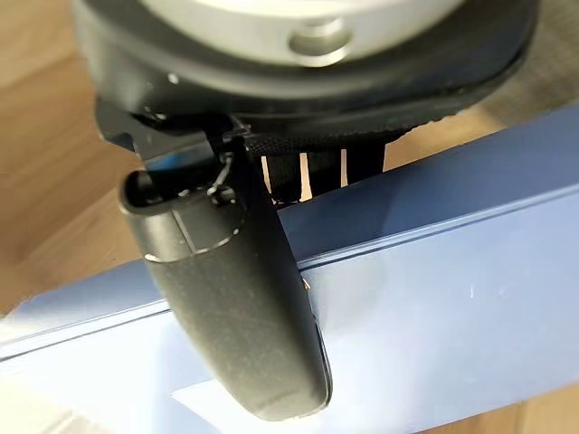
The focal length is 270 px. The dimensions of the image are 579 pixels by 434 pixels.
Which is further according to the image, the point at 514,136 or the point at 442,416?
the point at 442,416

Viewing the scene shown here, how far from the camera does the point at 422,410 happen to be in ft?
0.506

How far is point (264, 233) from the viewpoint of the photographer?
0.064 meters

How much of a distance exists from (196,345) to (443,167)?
9.2 cm

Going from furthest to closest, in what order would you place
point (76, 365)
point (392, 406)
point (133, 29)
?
point (392, 406) → point (76, 365) → point (133, 29)

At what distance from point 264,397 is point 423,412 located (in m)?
0.128

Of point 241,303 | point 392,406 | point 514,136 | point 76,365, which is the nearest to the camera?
point 241,303

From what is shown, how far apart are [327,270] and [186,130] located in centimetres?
5.8

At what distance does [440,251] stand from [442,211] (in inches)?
0.52

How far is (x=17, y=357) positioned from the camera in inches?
4.23

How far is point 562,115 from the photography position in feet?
0.283

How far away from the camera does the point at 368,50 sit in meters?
0.044

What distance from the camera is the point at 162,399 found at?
12.8 cm

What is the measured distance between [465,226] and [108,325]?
0.124 meters

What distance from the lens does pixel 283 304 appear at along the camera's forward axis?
69 millimetres

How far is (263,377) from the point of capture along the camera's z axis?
74mm

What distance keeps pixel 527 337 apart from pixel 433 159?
0.289 ft

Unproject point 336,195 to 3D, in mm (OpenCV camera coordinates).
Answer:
(18, -11, 101)

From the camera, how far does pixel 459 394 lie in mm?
143

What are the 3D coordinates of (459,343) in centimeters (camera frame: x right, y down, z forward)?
(7.2, 4.9, 11.5)

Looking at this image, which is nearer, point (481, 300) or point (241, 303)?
point (241, 303)

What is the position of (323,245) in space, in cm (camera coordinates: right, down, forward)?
(1.1, 0.6, 8.8)

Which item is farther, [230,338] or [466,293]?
[466,293]
